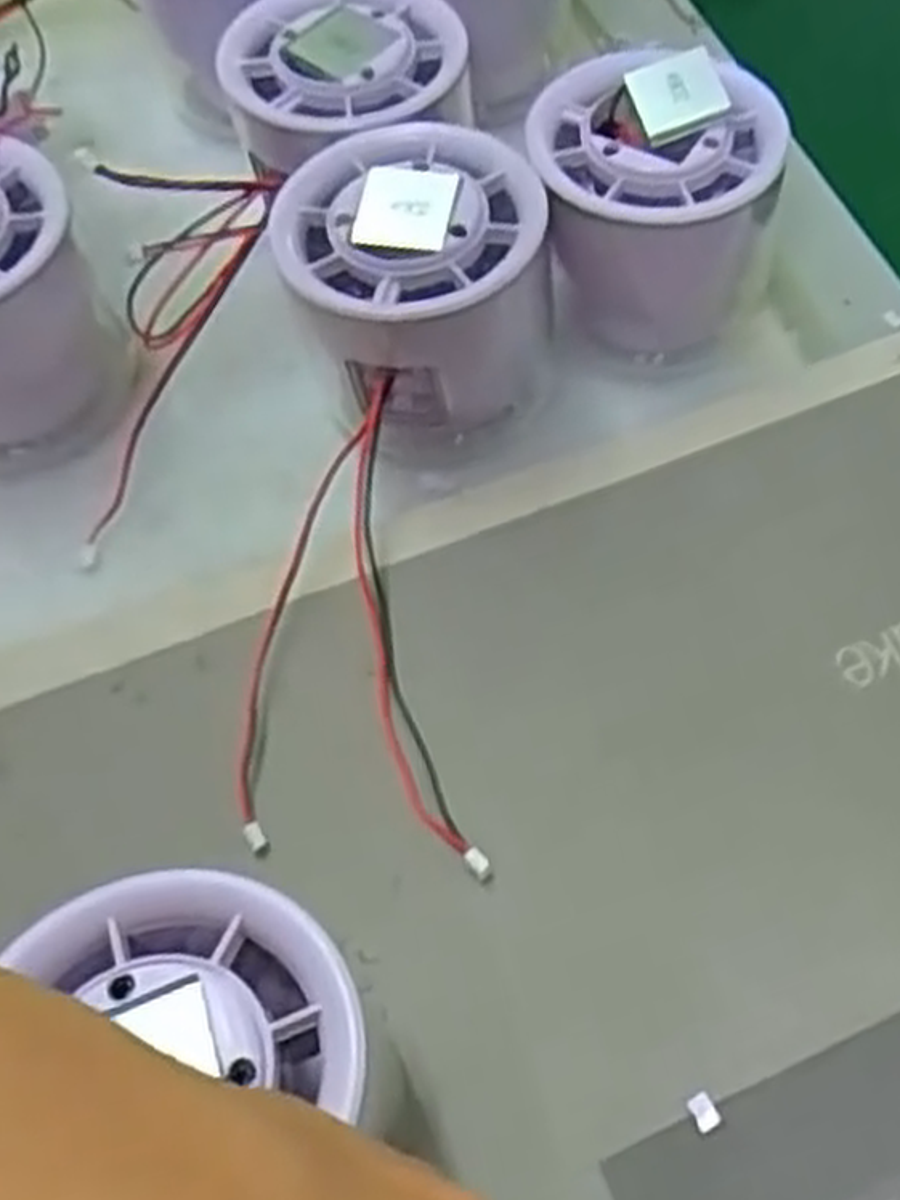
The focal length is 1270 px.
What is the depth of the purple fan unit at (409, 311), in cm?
28.6
